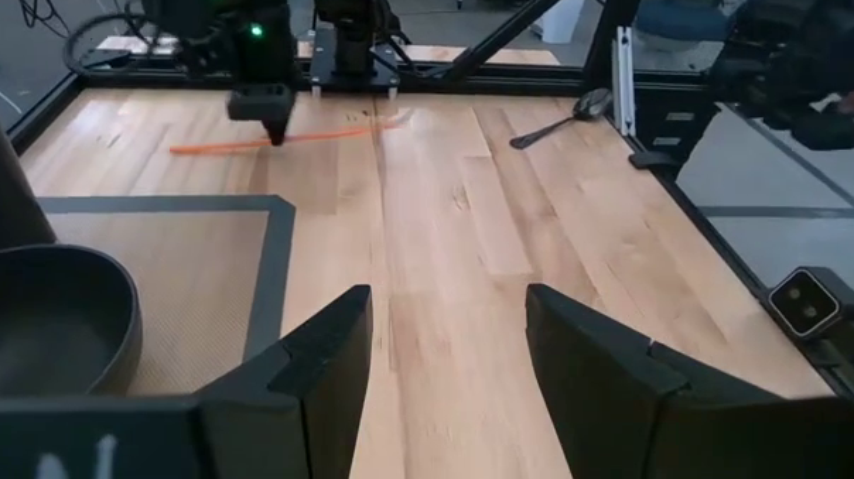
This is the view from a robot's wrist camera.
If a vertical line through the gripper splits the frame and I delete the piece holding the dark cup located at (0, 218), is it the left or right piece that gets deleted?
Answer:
left
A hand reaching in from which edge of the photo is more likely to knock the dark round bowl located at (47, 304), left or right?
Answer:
left
